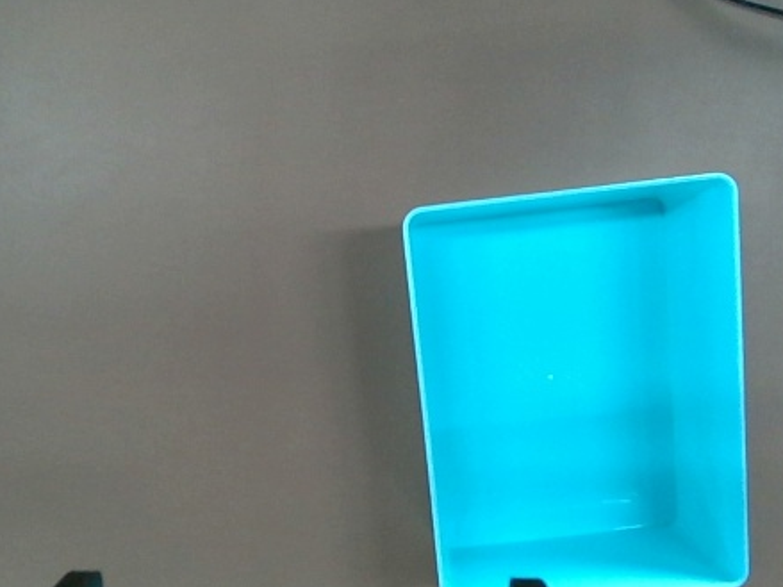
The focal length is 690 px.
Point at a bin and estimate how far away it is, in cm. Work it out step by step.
Pixel: (710, 372)
Edges: (422, 413), (742, 380)
Size in the image = sqrt((742 - 422)**2 + (413 - 380)**2) = 322 px
Actual size ~ 25.6 cm
Distance from the camera = focal length * actual size / size in the image = 690 * 25.6 / 322 = 54.9 cm
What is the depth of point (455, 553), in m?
0.633
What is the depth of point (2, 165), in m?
0.588
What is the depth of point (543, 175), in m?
0.588
